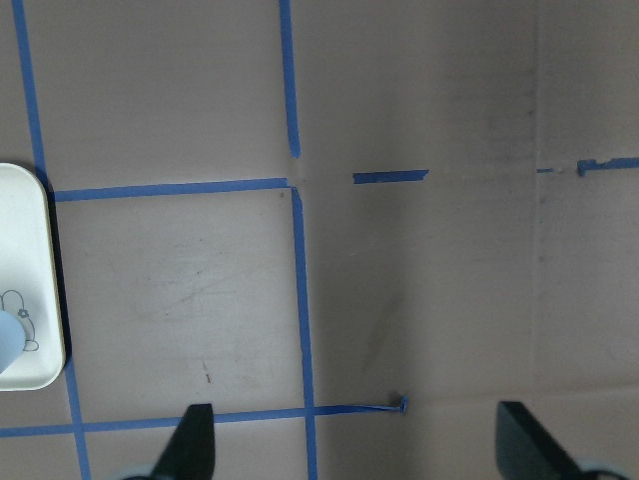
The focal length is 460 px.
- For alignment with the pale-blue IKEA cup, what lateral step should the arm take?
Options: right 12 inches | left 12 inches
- left 12 inches
